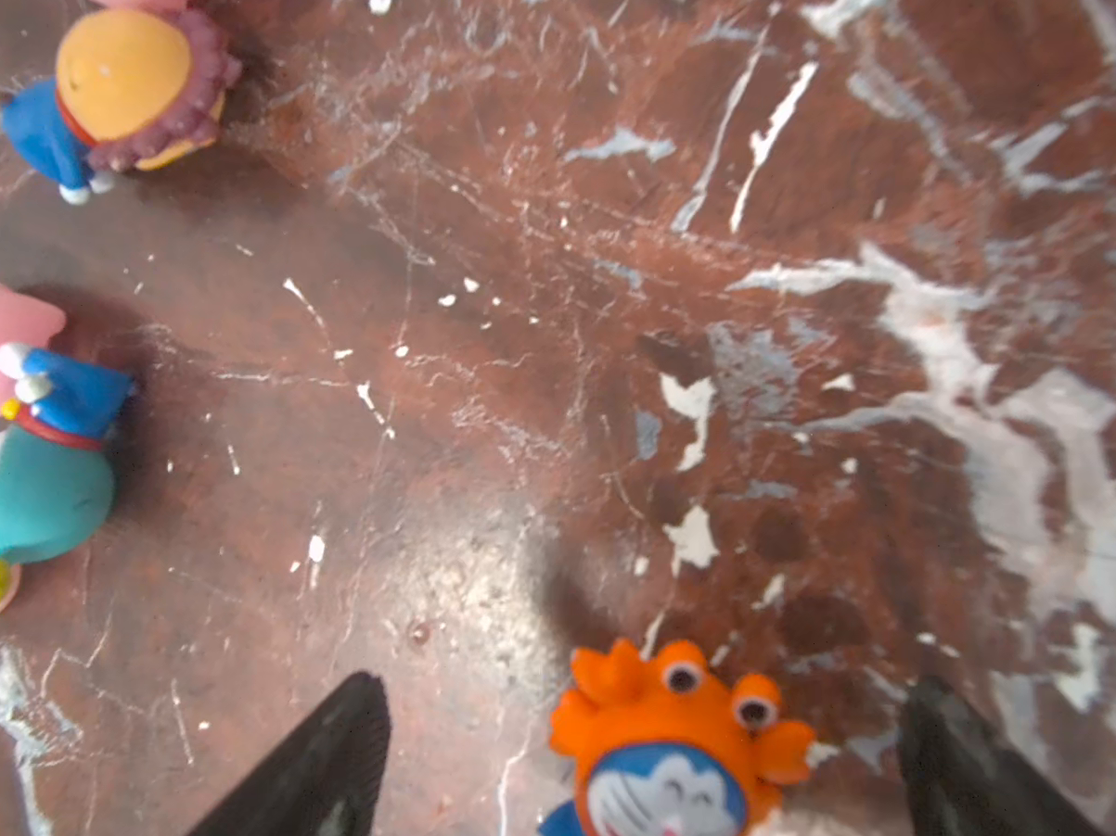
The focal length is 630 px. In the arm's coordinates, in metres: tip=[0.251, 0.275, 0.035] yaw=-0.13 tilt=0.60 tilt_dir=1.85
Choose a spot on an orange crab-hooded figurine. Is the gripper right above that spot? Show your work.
Orange crab-hooded figurine: pixel (686, 748)
Spot straight below the gripper: (637, 685)
Offset right in the picture: about 0.009 m
Offset up in the picture: about -0.006 m
Picture right, in the arm's axes = (cos(yaw), sin(yaw)) = (cos(-0.13), sin(-0.13)) = (0.992, -0.130)
Picture up, in the arm's axes = (-sin(yaw), cos(yaw)) = (0.130, 0.992)
Move = offset right * picture right + offset up * picture up = 0.009 * (0.992, -0.130) + (-0.006) * (0.130, 0.992) = (0.008, -0.007) m
Target = tip + move = (0.251, 0.275) + (0.008, -0.007) = (0.259, 0.268) m
Distance to move = sqrt(0.008^2 + (-0.007)^2) = 0.011 m
Lined up (within 0.02 m)? 0.011 < 0.02, so yes
